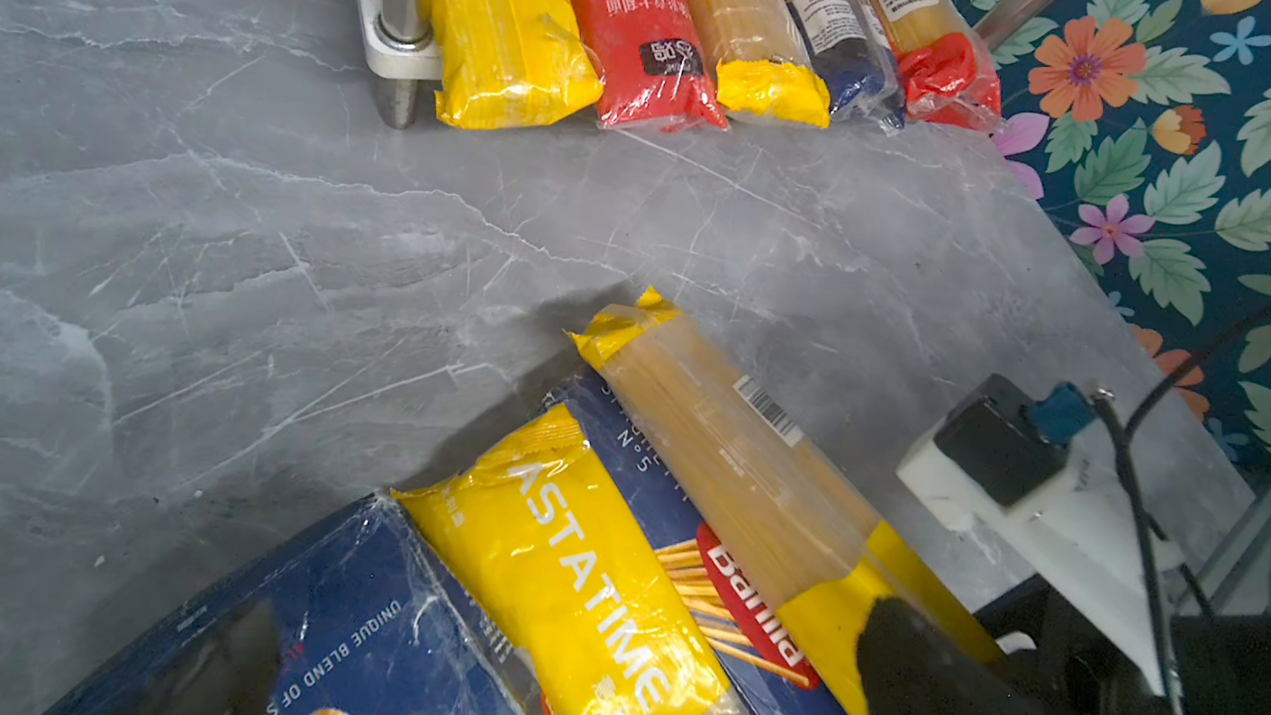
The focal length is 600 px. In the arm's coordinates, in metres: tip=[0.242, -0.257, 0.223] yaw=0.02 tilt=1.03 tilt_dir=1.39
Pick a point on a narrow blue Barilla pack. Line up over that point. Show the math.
Narrow blue Barilla pack: pixel (688, 586)
Where the gripper would land: (452, 649)
Gap right in the picture ≈ 0.113 m
Gap up in the picture ≈ 0.025 m
Picture right, in the arm's axes = (cos(yaw), sin(yaw)) = (cos(0.02), sin(0.02)) = (1.000, 0.020)
Picture up, in the arm's axes = (-sin(yaw), cos(yaw)) = (-0.020, 1.000)
Move = gap right × picture right + gap up × picture up = 0.113 × (1.000, 0.020) + 0.025 × (-0.020, 1.000) = (0.113, 0.027) m
Goal = tip + move = (0.242, -0.257) + (0.113, 0.027) = (0.355, -0.230) m
Distance to move = √(0.113² + 0.027²) = 0.116 m
Already lined up (within 0.02 m)? 0.116 ≥ 0.02, so no
